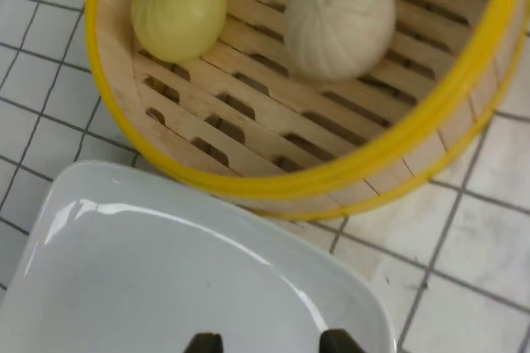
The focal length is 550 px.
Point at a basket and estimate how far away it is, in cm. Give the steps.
Pixel: (306, 151)
Endpoints: (110, 109), (493, 109)
Apparent span = 493 - 110 = 383 px
Real span: about 19.3 cm
Depth = focal length * real span / apparent span = 550 * 19.3 / 383 = 27.7 cm
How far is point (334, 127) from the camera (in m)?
0.282
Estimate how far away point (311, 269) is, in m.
0.283
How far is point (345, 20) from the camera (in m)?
0.262
